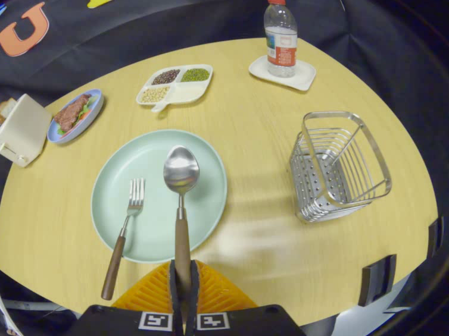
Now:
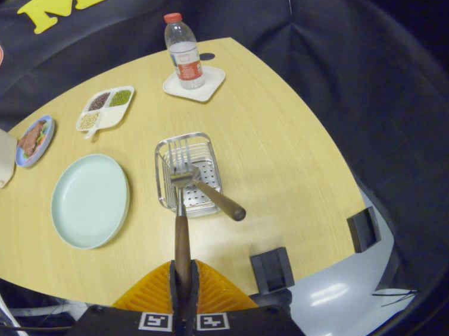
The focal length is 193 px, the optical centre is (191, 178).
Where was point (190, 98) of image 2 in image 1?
[286, 85]
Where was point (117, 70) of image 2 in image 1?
[182, 51]
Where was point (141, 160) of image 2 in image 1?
[236, 145]
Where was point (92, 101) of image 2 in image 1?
[156, 77]
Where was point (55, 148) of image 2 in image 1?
[102, 124]
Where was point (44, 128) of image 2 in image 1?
[90, 102]
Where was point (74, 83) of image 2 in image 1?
[126, 63]
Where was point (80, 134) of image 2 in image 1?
[141, 108]
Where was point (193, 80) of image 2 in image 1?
[287, 67]
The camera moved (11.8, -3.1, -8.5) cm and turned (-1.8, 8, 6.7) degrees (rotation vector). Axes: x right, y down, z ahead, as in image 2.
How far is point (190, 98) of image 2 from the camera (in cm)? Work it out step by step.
Same point in image 1: (286, 85)
Lens distortion: too large to triangulate
Estimated depth ≈ 39.6 cm
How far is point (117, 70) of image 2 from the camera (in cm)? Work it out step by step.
Same point in image 1: (182, 51)
Lens distortion: too large to triangulate
Estimated depth ≈ 56.1 cm
